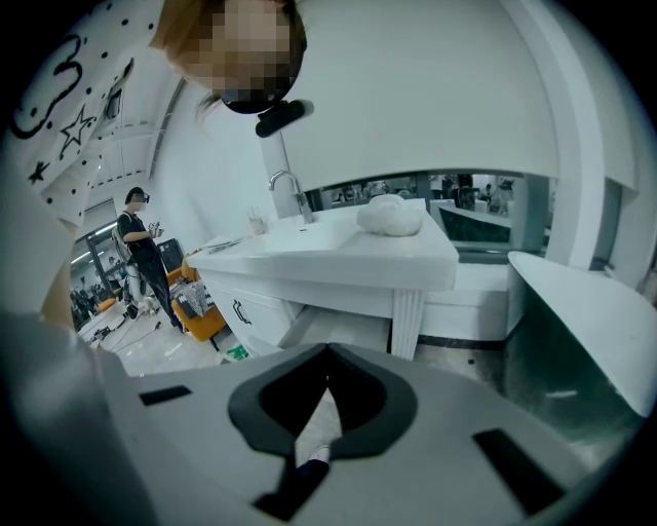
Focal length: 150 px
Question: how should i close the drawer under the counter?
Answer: push gently on the middle of its front until it's fully shut, keeping the gripper clear of the gap.

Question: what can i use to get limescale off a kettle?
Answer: white vinegar or citric acid

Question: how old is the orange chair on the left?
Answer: can't tell from the photo

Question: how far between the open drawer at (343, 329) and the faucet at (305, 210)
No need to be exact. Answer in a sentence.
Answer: I'd say 51 centimetres.

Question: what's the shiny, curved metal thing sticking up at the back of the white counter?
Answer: a faucet

